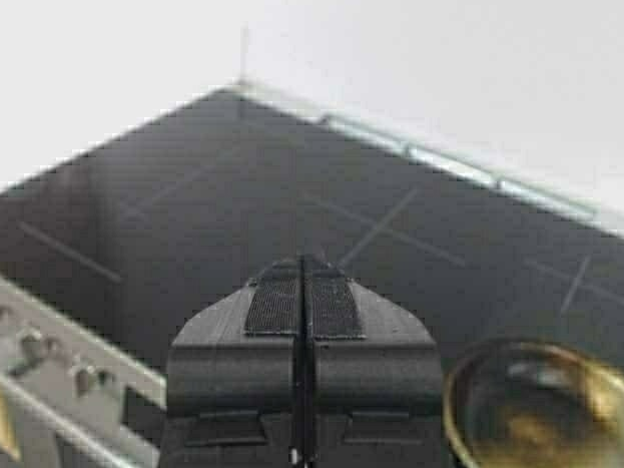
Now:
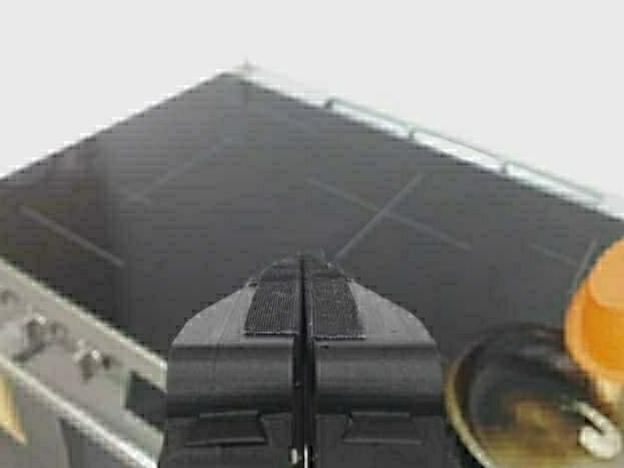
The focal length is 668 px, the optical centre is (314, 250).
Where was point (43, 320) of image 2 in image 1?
[38, 335]
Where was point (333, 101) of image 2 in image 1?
[326, 117]
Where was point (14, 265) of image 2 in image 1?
[14, 281]
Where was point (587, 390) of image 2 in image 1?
[580, 406]
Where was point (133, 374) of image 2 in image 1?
[130, 390]
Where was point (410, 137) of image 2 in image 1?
[405, 153]
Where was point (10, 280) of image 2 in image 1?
[10, 296]
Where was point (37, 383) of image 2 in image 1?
[30, 399]
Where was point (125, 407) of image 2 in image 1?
[118, 423]
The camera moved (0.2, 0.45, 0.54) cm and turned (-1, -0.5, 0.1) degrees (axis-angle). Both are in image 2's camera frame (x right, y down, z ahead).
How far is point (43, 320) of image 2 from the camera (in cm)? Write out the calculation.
Match in image 1: (38, 335)
Lens distortion: small
With the camera's turn undone = (38, 335) rotated by (1, 0.5, -0.1) degrees = (45, 323)
Shift in y = 323 − 320 = 3 px, too small to triangulate
Estimated depth ≈ 71.8 cm
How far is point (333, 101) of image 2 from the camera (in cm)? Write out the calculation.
Match in image 1: (326, 117)
Lens distortion: small
With the camera's turn undone = (326, 117) rotated by (1, 0.5, -0.1) degrees = (332, 105)
Shift in y = 105 − 101 = 4 px, too small to triangulate
Estimated depth ≈ 103.8 cm
